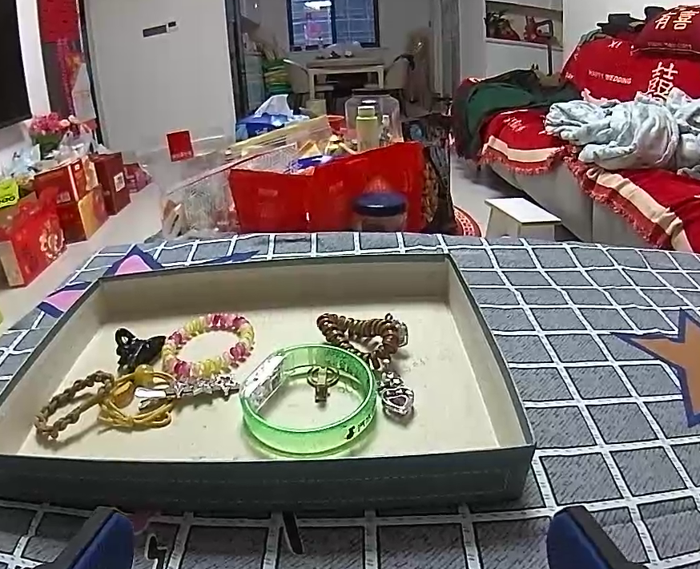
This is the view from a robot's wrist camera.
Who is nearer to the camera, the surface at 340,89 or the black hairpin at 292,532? The black hairpin at 292,532
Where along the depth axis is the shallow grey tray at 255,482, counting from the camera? 19.3cm
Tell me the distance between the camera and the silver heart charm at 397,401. 26.1cm
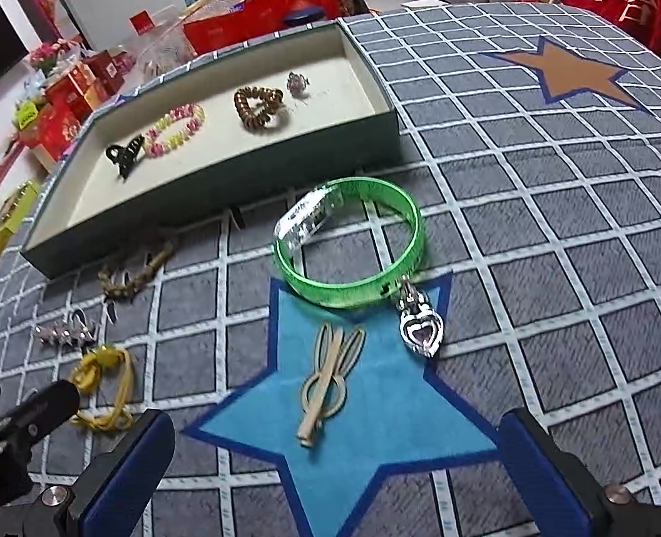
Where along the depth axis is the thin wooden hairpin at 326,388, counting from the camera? 15.0cm
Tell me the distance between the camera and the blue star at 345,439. 13.9cm
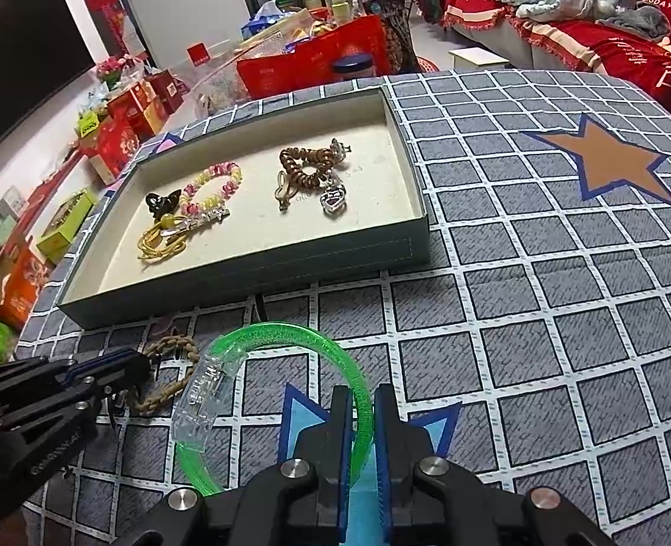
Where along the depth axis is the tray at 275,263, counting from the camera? 20.8cm
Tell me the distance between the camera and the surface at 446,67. 182.9cm
